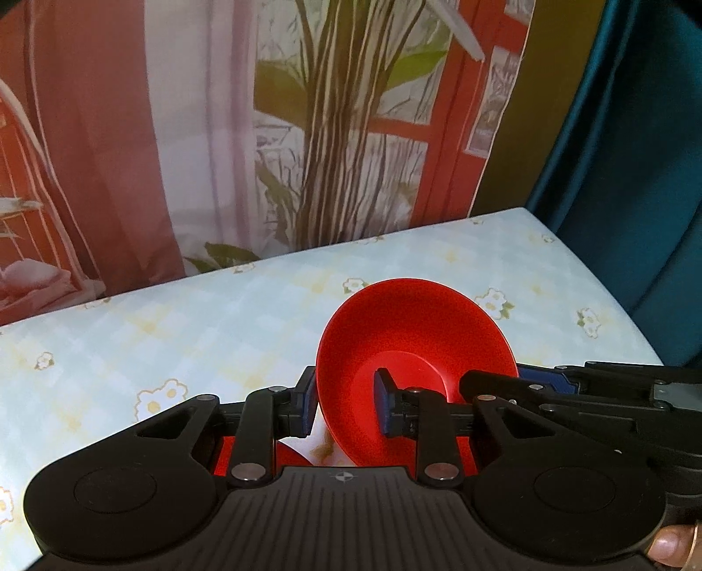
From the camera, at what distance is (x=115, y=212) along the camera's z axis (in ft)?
0.789

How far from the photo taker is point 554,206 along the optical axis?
0.470m

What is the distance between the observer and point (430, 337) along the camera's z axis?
0.195 meters

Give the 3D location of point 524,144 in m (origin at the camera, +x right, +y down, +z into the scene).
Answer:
(0.247, -0.206, 0.380)

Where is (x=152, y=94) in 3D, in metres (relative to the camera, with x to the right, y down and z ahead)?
(-0.151, -0.149, 0.181)

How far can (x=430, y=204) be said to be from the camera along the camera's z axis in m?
0.375

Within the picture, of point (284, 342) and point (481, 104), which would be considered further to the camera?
point (481, 104)

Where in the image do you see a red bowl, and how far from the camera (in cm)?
(417, 338), 19.6 cm

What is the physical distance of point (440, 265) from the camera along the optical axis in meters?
0.314

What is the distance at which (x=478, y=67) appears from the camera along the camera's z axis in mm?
255

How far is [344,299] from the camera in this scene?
0.888 feet

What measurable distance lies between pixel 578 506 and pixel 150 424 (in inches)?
3.94

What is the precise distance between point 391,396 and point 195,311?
0.641 feet

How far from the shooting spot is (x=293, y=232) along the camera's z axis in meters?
0.347

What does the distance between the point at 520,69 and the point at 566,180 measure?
24.6 centimetres

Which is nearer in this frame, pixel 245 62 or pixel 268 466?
pixel 268 466

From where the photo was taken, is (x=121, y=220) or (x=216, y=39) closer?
(x=216, y=39)

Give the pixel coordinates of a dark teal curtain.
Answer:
(636,154)

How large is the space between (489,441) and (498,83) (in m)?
0.357
